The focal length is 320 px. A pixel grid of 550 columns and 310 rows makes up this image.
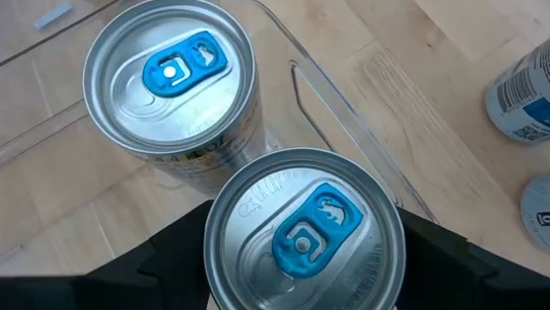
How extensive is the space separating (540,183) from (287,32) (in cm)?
20.1

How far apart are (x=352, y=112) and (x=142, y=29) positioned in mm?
170

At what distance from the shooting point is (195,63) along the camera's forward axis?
9.0 centimetres

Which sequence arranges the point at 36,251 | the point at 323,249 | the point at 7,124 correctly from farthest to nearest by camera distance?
the point at 7,124, the point at 36,251, the point at 323,249

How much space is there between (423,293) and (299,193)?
1.50 inches

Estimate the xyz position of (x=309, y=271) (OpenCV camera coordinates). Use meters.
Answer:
(0.009, 0.030, 0.082)

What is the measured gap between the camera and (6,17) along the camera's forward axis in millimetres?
256

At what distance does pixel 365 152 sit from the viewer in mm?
227

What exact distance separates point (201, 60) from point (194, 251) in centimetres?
5.2

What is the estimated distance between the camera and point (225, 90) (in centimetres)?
9.0

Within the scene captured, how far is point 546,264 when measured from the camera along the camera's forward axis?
0.686 feet

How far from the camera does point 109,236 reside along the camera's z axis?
0.213 metres

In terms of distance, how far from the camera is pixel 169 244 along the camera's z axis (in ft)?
0.231

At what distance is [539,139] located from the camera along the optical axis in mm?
213

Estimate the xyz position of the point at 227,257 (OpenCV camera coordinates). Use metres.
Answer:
(-0.013, 0.027, 0.084)

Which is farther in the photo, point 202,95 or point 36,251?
point 36,251

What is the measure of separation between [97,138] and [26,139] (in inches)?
2.13

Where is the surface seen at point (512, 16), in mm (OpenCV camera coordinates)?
(186, -109, 252)

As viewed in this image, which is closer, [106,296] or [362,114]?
[106,296]

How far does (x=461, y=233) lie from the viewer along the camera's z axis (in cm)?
21.4

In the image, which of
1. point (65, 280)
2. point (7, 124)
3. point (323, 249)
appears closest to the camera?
point (65, 280)

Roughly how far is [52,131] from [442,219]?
0.285 metres
